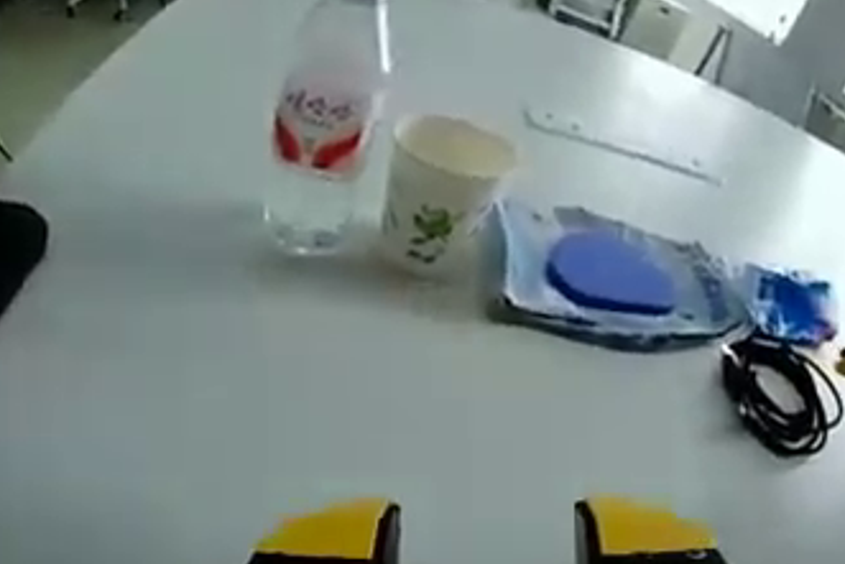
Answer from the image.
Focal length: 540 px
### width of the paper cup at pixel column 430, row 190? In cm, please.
About 5.7 cm.

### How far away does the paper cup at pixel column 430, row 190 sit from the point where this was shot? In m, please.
About 0.280 m.

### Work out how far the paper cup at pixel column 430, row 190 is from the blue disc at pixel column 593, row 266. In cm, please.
About 14.9 cm.

